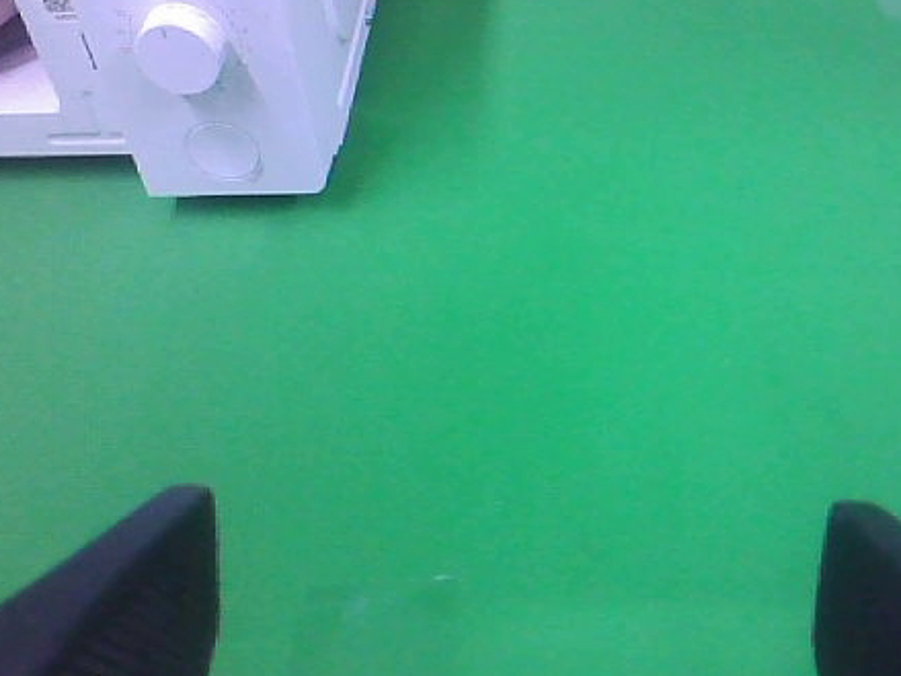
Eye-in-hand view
What planar move lines the claw up with the white microwave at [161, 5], no forward motion, in millimetres? left: 149, up: 31
How far ahead along the tool axis is the white microwave from the TCP, in millimetres? Number only. 359
